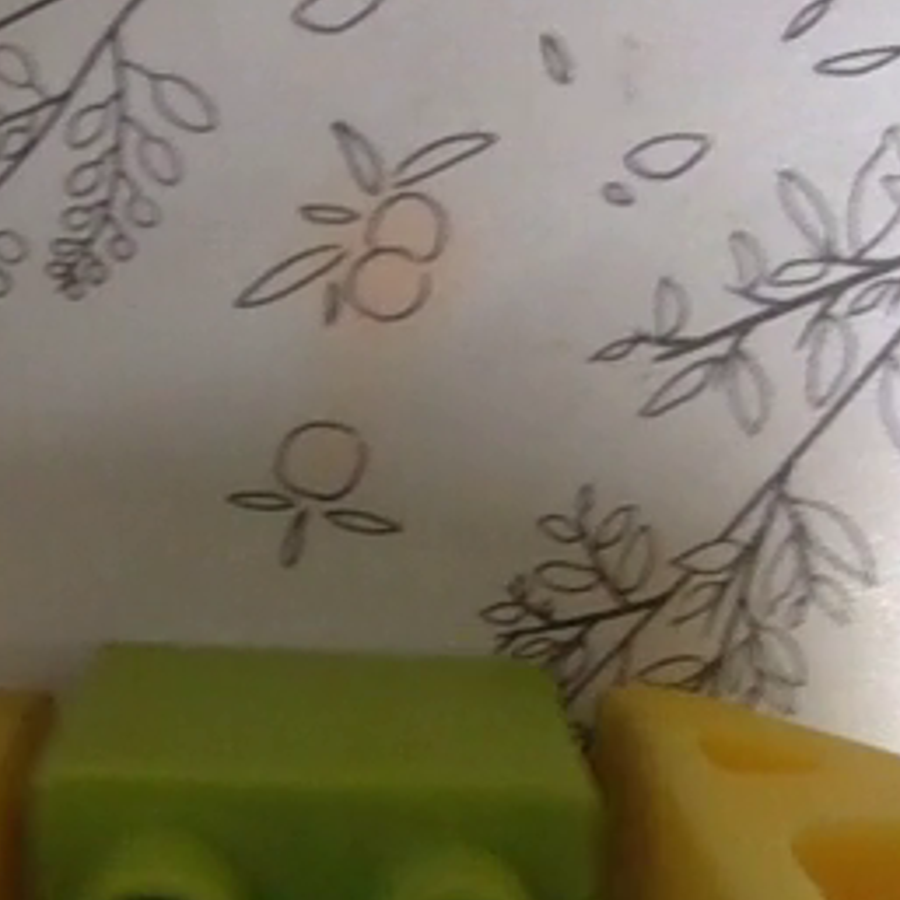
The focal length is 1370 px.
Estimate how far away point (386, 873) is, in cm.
7.2
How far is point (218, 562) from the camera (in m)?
0.093
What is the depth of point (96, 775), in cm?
7.3
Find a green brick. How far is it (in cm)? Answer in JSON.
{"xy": [313, 870], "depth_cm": 7.2}
